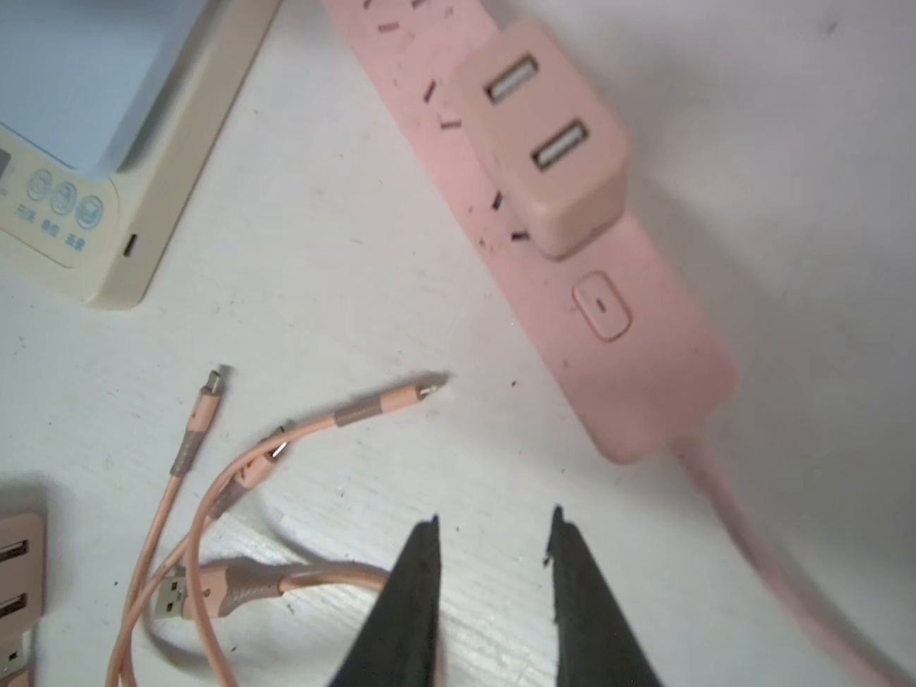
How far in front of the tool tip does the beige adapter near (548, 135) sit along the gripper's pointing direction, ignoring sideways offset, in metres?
about 0.039 m
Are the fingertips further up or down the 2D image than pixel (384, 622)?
up
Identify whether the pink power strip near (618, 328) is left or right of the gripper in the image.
right
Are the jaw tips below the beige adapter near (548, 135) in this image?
yes
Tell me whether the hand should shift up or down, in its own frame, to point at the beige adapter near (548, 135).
up
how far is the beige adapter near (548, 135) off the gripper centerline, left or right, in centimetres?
1.1 cm right
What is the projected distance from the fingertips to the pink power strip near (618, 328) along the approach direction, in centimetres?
about 5.1 cm
